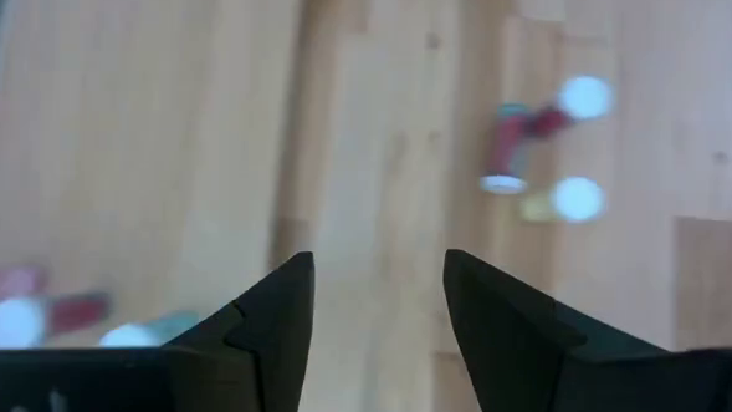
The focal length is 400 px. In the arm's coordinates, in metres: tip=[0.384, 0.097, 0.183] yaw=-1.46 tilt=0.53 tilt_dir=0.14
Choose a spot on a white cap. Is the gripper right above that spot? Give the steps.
White cap: pixel (16, 321)
Going straight down, the gripper lands at: (362, 271)
Error right in the image: about -0.166 m
Error up in the image: about -0.023 m
Image right, in the arm's axes = (cos(yaw), sin(yaw)) = (cos(-1.46), sin(-1.46)) = (0.111, -0.994)
Image up, in the arm's axes = (-sin(yaw), cos(yaw)) = (0.994, 0.111)
Move = error right * image right + error up * image up = -0.166 * (0.111, -0.994) + (-0.023) * (0.994, 0.111) = (-0.041, 0.162) m
Goal = tip + move = (0.384, 0.097) + (-0.041, 0.162) = (0.343, 0.259) m
Distance to move = sqrt((-0.041)^2 + 0.162^2) = 0.167 m
Lined up (within 0.02 m)? 0.167 >= 0.02, so no
